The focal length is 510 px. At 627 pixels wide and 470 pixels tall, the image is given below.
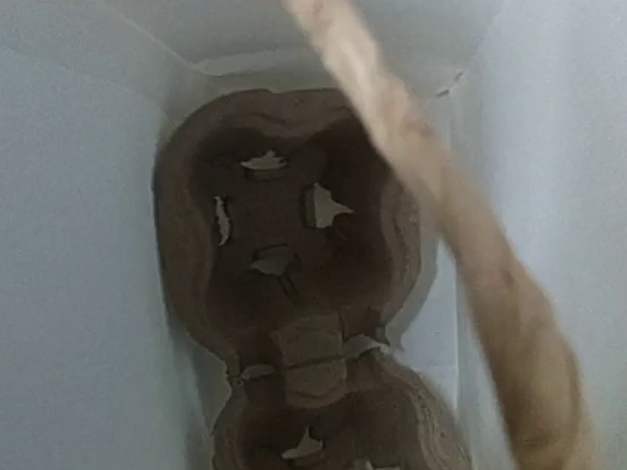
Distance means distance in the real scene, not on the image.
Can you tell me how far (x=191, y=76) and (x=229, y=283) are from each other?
0.203 feet

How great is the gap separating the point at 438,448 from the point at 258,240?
7.3 centimetres

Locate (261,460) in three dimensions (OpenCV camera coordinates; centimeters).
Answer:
(-1.4, 5.9, 12.3)

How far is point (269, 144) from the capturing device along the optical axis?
0.439ft

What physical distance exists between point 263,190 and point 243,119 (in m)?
0.020

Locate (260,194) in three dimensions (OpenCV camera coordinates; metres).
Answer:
(-0.014, -0.011, 0.137)

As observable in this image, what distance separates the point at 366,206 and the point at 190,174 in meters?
0.049

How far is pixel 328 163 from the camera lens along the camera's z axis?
137mm

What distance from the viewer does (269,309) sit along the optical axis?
134 millimetres

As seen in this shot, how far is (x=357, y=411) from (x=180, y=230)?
0.068 metres

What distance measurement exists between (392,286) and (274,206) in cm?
3.9

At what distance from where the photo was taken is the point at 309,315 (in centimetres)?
13.4

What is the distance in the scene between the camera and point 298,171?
0.137 m

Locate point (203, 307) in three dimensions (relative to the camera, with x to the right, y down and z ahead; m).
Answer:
(-0.029, 0.019, 0.132)

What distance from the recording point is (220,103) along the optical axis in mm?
131

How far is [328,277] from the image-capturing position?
135mm

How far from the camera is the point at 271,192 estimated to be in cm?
13.7

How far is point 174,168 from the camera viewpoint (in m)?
0.133
